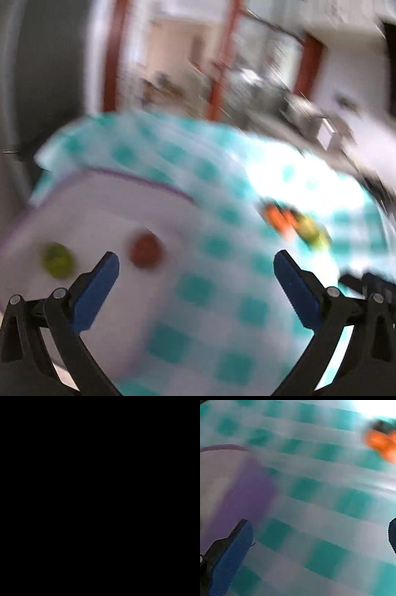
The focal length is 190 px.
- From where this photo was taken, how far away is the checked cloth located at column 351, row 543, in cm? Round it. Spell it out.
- thirty-one centimetres
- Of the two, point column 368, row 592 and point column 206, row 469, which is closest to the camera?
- point column 368, row 592
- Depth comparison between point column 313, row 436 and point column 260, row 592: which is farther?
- point column 313, row 436
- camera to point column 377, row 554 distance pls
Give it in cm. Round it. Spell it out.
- twenty-eight centimetres
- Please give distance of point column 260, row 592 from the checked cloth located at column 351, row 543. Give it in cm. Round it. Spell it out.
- nineteen centimetres
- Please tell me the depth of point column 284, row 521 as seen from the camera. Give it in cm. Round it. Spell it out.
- thirty-eight centimetres
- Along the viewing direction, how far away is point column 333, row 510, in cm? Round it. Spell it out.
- thirty-six centimetres
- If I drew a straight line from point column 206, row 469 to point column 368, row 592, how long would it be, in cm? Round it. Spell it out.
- forty-nine centimetres
